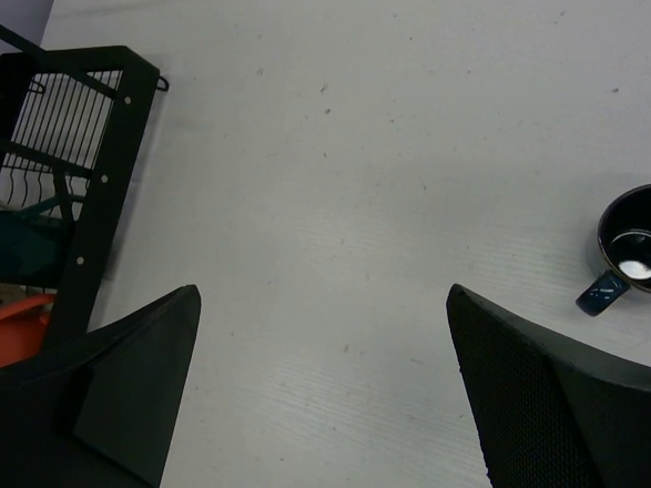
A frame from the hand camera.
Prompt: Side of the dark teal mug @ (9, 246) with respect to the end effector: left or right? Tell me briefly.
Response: Left, that's it.

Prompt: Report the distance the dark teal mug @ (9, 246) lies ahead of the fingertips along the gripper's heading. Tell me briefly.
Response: The dark teal mug @ (9, 246) is 176mm ahead.

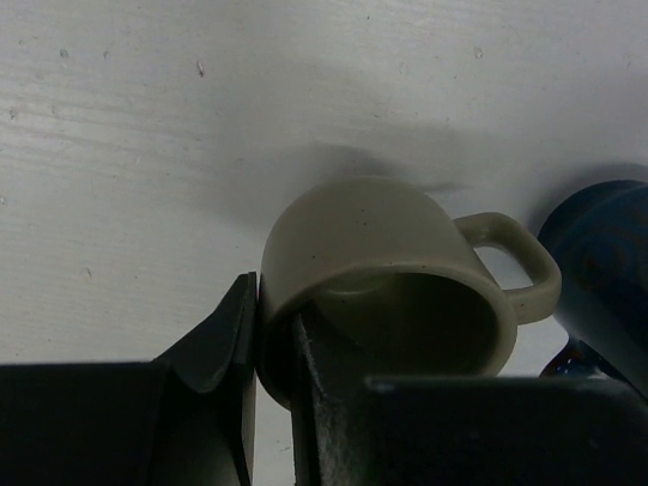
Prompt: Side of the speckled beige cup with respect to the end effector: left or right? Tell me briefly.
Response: Right, that's it.

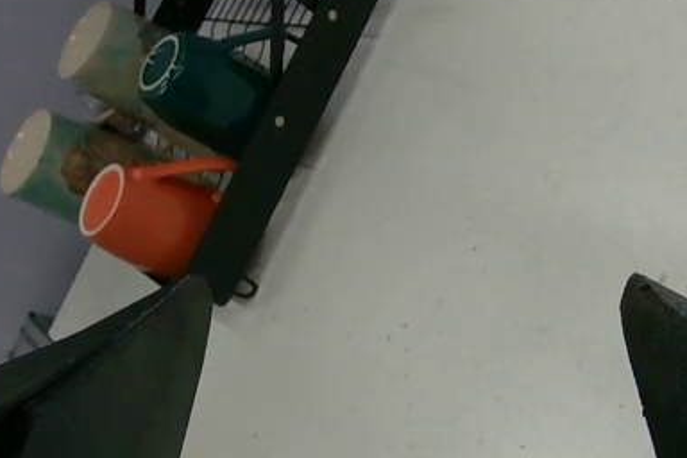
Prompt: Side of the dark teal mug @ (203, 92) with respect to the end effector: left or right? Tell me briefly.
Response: Left, that's it.

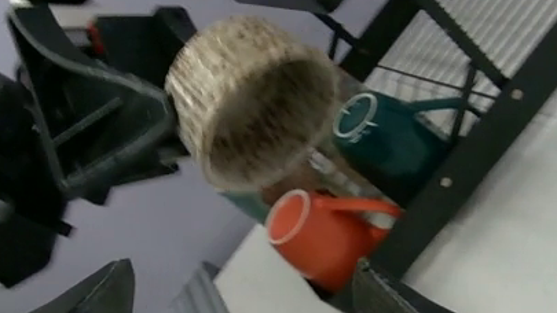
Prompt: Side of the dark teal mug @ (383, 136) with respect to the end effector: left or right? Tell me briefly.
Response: Right, that's it.

